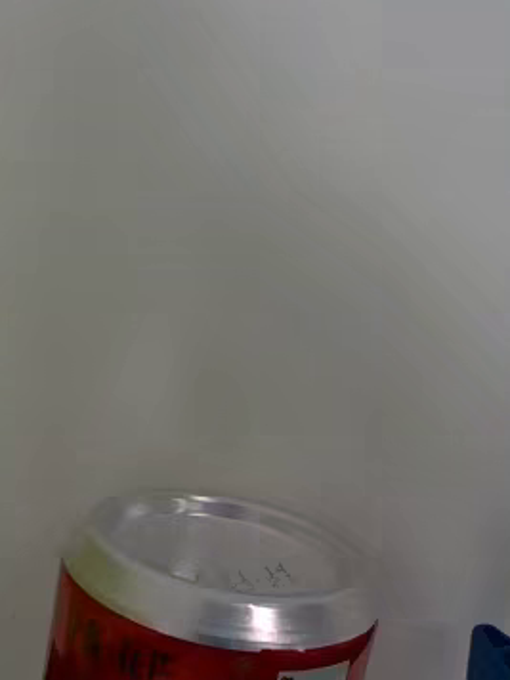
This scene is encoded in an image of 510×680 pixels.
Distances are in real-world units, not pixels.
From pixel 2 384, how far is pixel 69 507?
0.029m

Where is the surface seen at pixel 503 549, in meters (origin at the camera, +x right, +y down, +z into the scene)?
(0.048, 0.040, 0.141)

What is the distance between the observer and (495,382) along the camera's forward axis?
0.140 m

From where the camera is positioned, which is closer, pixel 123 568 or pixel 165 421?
pixel 123 568

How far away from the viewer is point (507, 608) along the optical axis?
14.2cm

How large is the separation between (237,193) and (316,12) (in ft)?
0.112

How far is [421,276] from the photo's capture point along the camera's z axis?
5.57 inches

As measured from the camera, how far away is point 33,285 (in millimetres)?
153

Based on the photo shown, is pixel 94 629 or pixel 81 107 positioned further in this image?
pixel 81 107

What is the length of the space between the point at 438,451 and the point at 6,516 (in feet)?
0.299

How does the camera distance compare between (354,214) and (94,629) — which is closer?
(94,629)

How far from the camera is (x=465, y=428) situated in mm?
142

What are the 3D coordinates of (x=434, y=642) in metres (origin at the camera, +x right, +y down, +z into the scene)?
(0.036, 0.060, 0.144)

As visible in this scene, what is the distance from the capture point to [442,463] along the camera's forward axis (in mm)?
142

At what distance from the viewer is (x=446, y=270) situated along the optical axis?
14.1 cm

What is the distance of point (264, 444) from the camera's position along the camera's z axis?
0.147 m

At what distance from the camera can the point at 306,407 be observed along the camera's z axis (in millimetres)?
146

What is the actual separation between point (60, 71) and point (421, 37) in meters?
0.067

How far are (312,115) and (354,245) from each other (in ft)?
0.081

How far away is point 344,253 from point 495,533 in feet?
0.199

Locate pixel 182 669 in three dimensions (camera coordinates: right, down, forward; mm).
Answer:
(-10, 45, 97)
